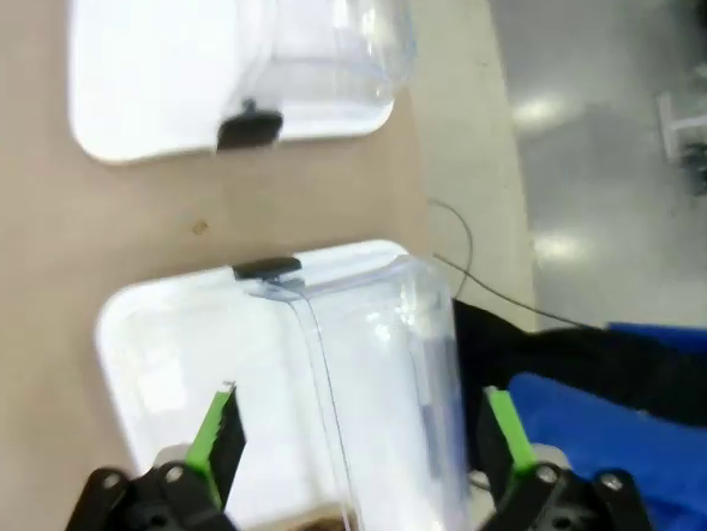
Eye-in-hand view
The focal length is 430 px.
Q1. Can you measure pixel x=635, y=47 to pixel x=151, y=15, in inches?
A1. roughly 116.9 inches

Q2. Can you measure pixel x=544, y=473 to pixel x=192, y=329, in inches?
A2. roughly 13.1 inches

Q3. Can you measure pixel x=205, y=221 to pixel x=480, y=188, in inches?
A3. roughly 55.9 inches

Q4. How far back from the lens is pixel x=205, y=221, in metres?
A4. Estimated at 0.377 metres.

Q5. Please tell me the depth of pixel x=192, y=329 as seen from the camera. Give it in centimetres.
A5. Estimated at 36.4 centimetres.

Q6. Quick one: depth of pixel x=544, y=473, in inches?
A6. I'd estimate 3.5 inches.

